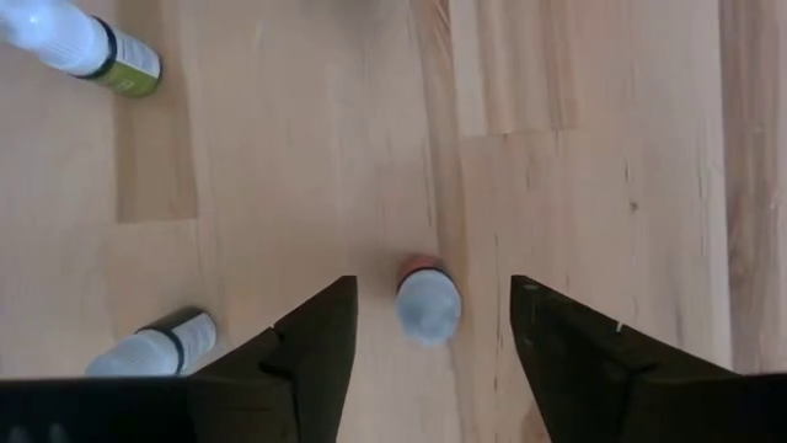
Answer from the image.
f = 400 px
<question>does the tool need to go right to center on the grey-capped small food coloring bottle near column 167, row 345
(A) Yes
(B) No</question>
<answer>(B)</answer>
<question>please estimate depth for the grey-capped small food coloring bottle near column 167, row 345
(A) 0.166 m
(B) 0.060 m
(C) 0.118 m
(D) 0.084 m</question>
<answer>(C)</answer>
